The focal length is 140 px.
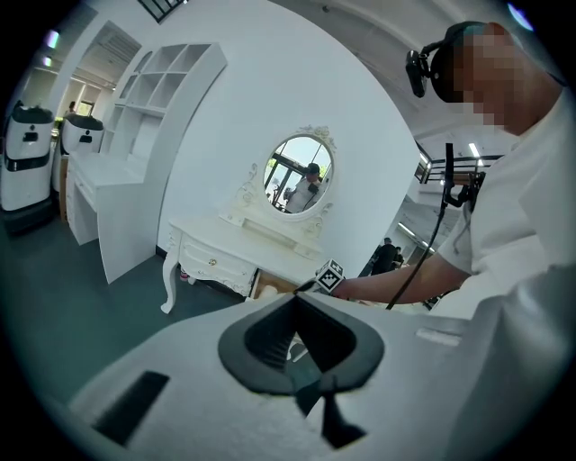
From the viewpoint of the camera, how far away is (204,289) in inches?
43.50

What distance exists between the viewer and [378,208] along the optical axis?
3.353ft

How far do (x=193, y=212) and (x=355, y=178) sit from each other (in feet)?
4.22

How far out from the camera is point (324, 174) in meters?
0.93

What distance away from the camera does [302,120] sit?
31.39 inches

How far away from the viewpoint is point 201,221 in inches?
26.73

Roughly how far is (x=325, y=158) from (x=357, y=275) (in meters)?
1.07

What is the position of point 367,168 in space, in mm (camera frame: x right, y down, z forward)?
(589, -461, 917)

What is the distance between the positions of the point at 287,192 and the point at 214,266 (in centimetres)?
66.2

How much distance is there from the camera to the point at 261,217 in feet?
3.08

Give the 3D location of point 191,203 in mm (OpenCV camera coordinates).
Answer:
(-802, -200, 945)

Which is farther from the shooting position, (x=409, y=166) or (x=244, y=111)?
(x=409, y=166)

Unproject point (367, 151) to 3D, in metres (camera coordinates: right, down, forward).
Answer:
(0.584, -0.588, 0.877)

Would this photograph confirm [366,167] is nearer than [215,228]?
No

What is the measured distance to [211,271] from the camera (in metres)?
0.61

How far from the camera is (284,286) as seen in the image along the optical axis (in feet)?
2.38

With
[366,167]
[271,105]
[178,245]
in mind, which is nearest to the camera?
[178,245]

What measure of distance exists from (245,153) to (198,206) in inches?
21.59

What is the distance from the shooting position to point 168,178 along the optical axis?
89.6 centimetres

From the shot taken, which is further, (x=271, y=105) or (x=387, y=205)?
(x=387, y=205)

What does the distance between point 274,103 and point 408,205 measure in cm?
429.1

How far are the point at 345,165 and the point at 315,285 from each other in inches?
33.77

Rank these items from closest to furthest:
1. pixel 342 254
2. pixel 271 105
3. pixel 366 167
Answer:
1. pixel 271 105
2. pixel 366 167
3. pixel 342 254
